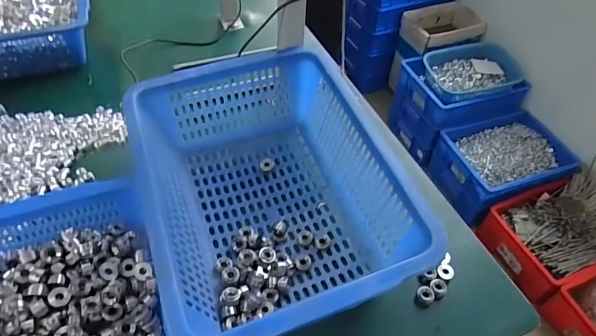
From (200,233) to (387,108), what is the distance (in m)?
1.700

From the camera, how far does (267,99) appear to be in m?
0.593

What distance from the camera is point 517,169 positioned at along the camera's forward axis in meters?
1.463

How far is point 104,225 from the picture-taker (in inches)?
18.40

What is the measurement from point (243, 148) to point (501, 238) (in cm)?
109.5

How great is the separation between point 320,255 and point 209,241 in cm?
14.0

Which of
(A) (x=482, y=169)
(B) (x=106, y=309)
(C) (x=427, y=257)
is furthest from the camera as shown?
(A) (x=482, y=169)

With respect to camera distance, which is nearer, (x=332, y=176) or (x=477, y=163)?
(x=332, y=176)

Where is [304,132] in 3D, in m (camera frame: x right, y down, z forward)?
(0.010, -0.054, 0.612)

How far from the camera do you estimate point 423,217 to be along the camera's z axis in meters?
0.399

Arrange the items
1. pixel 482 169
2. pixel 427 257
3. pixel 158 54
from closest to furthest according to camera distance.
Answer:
pixel 427 257 < pixel 158 54 < pixel 482 169

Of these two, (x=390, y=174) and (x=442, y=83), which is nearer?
(x=390, y=174)

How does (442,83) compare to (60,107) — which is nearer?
(60,107)

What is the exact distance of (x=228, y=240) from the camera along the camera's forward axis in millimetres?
512

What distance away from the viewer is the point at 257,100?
0.587m

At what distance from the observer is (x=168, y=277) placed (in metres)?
0.367

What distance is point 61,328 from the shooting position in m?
0.390

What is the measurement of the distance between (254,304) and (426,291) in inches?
7.88

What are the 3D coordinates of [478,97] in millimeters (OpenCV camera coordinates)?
(692, -269, 1527)

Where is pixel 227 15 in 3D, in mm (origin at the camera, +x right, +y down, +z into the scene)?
(-145, -317, 851)

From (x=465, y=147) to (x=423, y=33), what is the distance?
50.7 centimetres

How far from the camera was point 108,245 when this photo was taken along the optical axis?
443 millimetres

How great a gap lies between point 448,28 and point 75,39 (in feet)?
5.114
